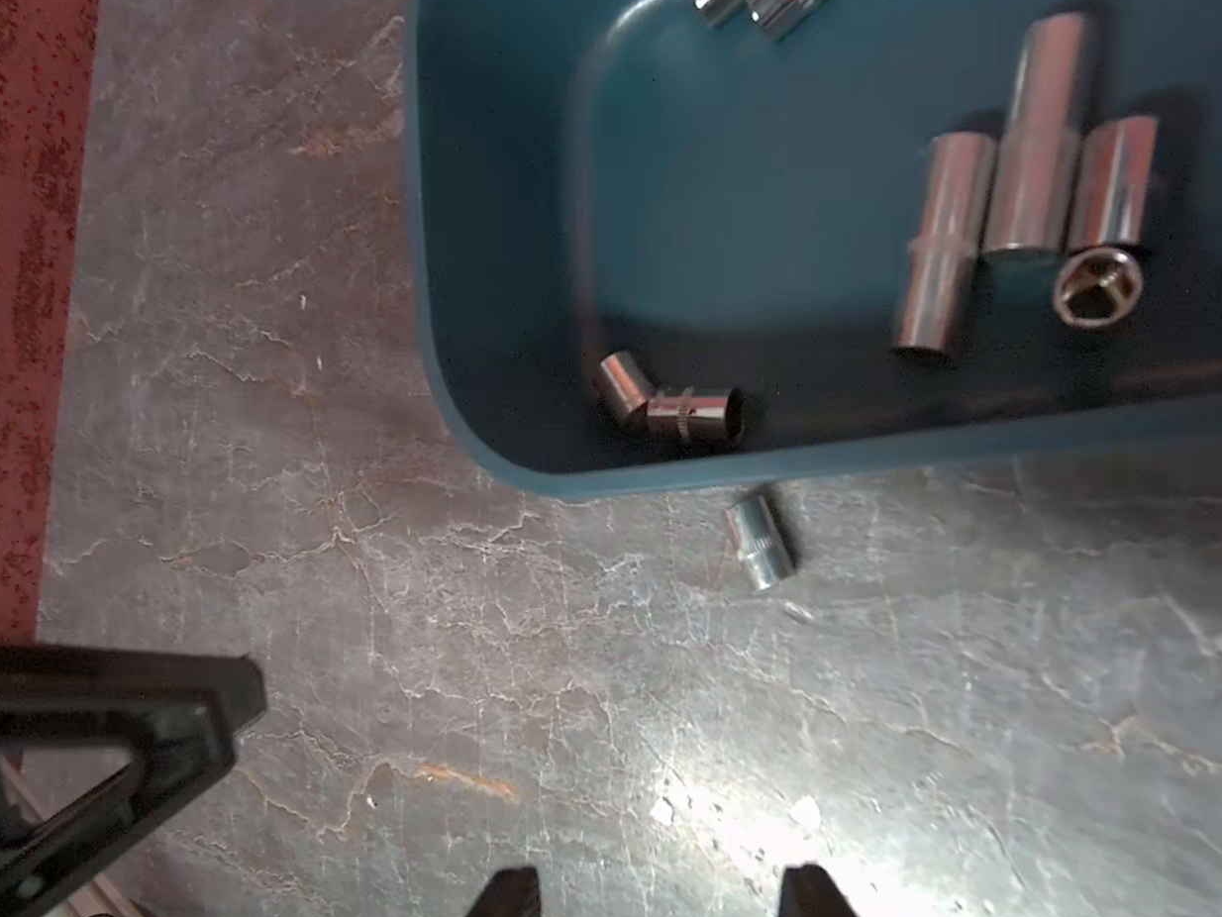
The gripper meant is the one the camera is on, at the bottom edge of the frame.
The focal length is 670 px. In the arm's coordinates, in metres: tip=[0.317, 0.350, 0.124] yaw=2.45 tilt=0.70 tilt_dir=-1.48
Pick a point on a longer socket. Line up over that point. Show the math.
Longer socket: at (1060, 43)
Spot straight below the gripper: (849, 723)
Offset right in the picture ≈ 0.051 m
Offset up in the picture ≈ 0.151 m
Picture right, in the arm's axes = (cos(yaw), sin(yaw)) = (cos(2.45), sin(2.45)) = (-0.770, 0.638)
Picture up, in the arm's axes = (-sin(yaw), cos(yaw)) = (-0.638, -0.770)
Move = offset right × picture right + offset up × picture up = 0.051 × (-0.770, 0.638) + 0.151 × (-0.638, -0.770) = (-0.136, -0.084) m
Target = tip + move = (0.317, 0.350) + (-0.136, -0.084) = (0.181, 0.266) m
Length of the move = √((-0.136)² + (-0.084)²) = 0.160 m
Already lined up (within 0.02 m)? 0.160 ≥ 0.02, so no
